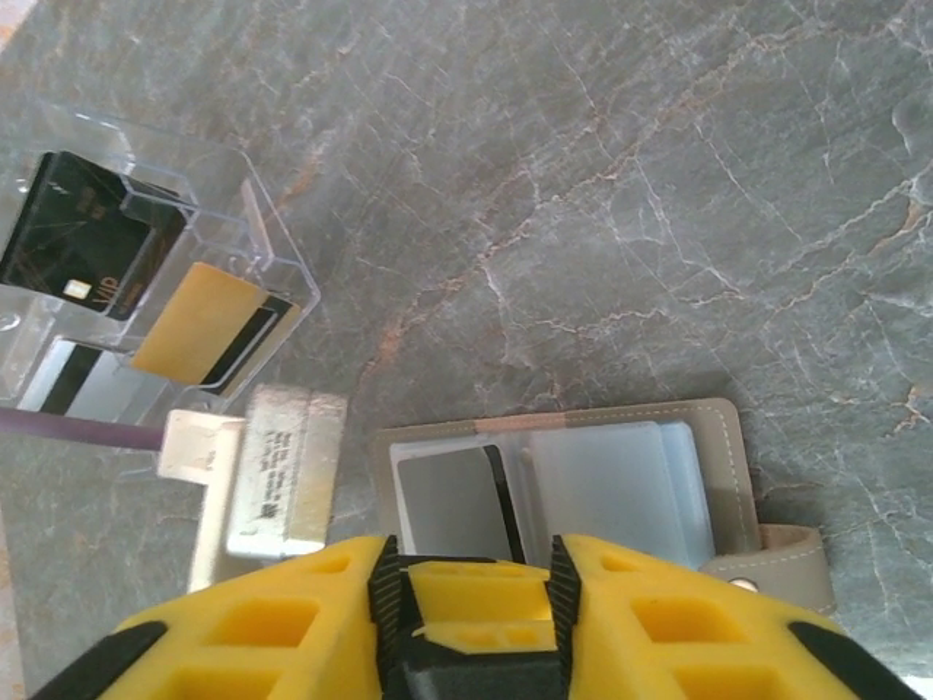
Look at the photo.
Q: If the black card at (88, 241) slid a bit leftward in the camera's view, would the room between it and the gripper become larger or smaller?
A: larger
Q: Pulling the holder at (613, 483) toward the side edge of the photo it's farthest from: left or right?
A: left
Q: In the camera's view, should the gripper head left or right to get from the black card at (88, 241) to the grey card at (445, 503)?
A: right
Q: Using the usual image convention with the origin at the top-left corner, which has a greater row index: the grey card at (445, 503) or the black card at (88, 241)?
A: the grey card
